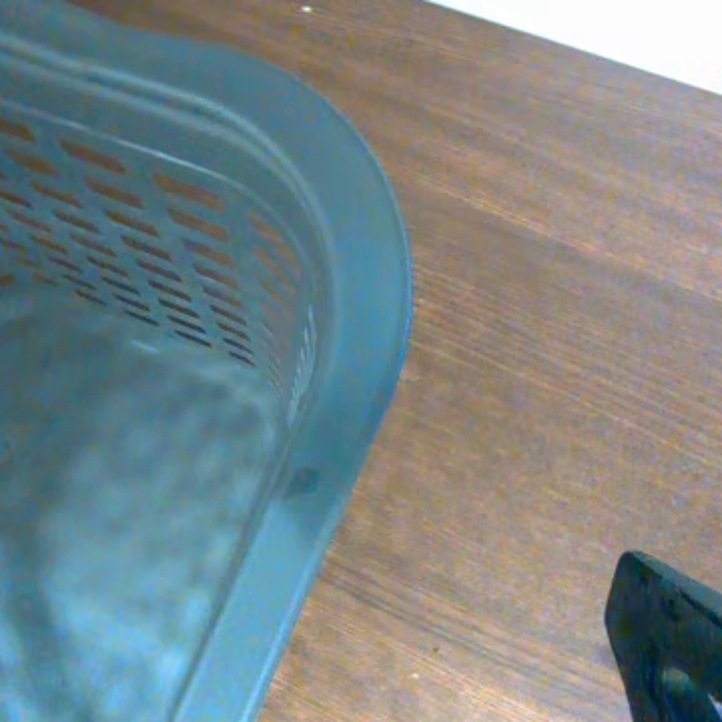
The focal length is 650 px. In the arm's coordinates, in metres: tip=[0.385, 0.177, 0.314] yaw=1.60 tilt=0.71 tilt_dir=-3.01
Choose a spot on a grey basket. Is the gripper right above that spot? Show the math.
Grey basket: at (57, 293)
Spot straight below the gripper: (303, 576)
Offset right in the picture ≈ -0.180 m
Offset up in the picture ≈ 0.158 m
Picture right, in the arm's axes = (cos(yaw), sin(yaw)) = (cos(1.60), sin(1.60)) = (-0.029, 1.000)
Picture up, in the arm's axes = (-sin(yaw), cos(yaw)) = (-1.000, -0.029)
Move = offset right × picture right + offset up × picture up = -0.180 × (-0.029, 1.000) + 0.158 × (-1.000, -0.029) = (-0.153, -0.185) m
Target = tip + move = (0.385, 0.177) + (-0.153, -0.185) = (0.232, -0.008) m
Length of the move = √((-0.153)² + (-0.185)²) = 0.240 m
Lined up (within 0.02 m)? 0.240 ≥ 0.02, so no
